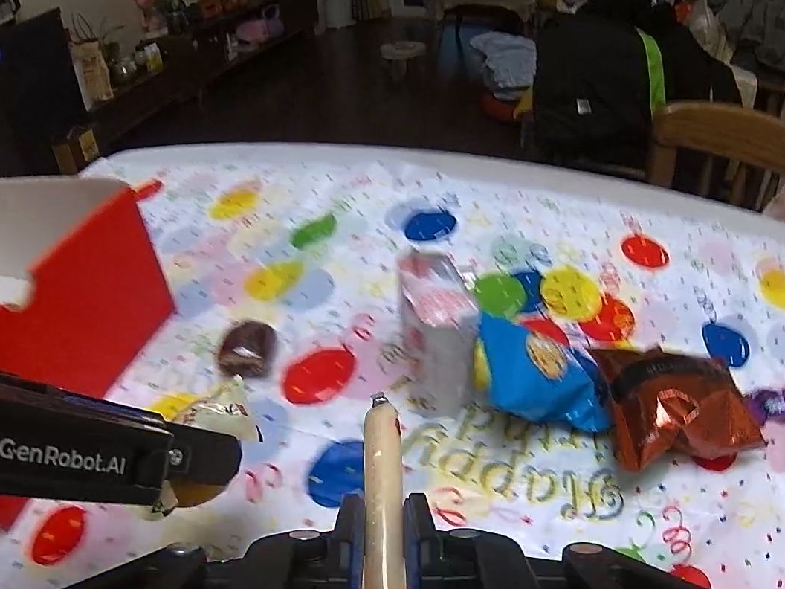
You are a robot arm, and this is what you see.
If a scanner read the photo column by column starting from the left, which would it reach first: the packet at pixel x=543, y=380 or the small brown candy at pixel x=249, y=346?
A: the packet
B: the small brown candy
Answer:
B
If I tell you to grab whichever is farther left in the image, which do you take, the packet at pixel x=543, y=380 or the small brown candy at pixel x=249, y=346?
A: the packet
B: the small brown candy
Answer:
B
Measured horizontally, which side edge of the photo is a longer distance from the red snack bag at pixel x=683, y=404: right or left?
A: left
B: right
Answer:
A
